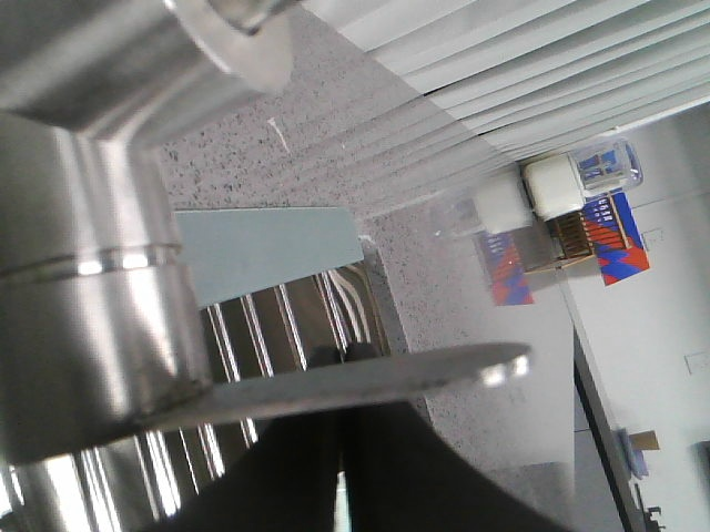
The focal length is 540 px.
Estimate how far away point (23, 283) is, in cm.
9.5
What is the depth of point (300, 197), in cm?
30.9
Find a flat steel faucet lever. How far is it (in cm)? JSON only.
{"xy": [445, 371], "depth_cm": 7.5}
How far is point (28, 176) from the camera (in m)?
0.09
